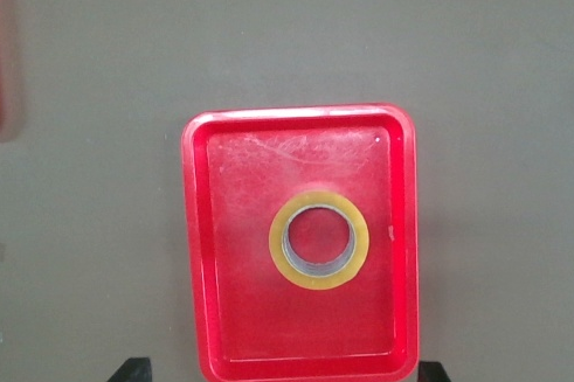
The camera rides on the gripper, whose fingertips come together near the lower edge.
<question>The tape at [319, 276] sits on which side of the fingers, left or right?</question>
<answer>right</answer>
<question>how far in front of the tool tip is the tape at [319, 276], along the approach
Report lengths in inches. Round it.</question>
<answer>14</answer>
